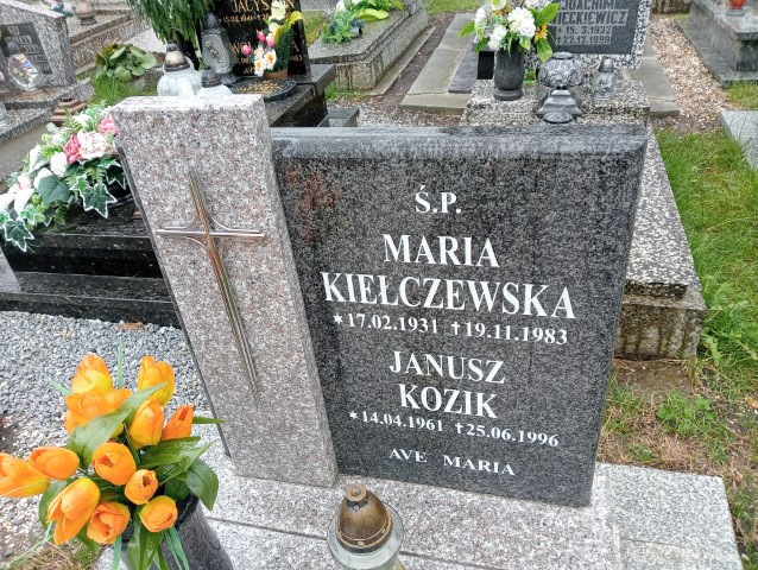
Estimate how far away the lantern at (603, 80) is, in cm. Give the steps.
Edge pixels: (609, 56), (598, 99)
Actual size ~ 19.4 cm
Size in pixels = sqrt((609 - 598)**2 + (99 - 56)**2) = 44 px
Focal length ~ 610 px
Distance from the camera = focal length * actual size / size in pixels = 610 * 19.4 / 44 = 269.0 cm
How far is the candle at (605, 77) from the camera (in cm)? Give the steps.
Edge pixels: (610, 56), (599, 98)
Actual size ~ 19.3 cm
Size in pixels = sqrt((610 - 599)**2 + (98 - 56)**2) = 43 px
Distance from the camera = focal length * actual size / size in pixels = 610 * 19.3 / 43 = 273.8 cm
